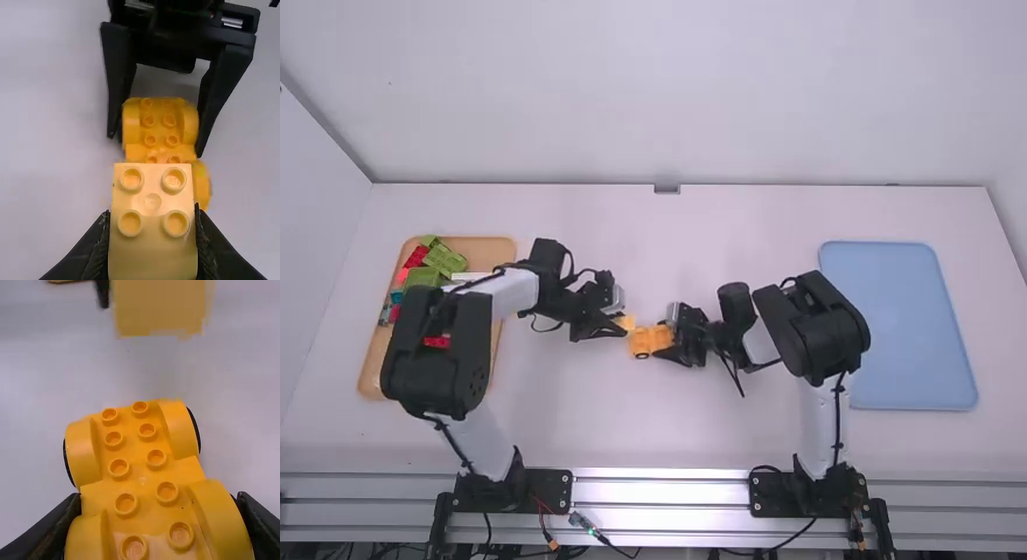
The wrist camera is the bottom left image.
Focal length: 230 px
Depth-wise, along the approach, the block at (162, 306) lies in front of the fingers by 1.7 cm.
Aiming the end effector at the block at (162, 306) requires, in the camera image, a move up.
